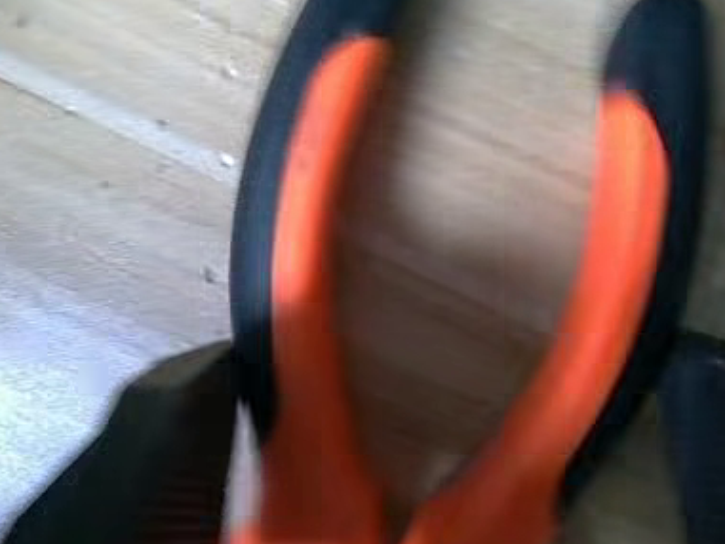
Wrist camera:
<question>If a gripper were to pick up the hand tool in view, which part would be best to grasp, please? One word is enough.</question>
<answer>Handle.</answer>
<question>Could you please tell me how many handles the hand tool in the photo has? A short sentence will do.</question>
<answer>The tool has two handles.</answer>
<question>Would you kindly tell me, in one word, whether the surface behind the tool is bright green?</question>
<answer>No.</answer>
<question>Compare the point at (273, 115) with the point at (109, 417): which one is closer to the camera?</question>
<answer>The point at (109, 417)</answer>
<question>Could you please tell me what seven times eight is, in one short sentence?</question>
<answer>Seven times eight is fifty-six.</answer>
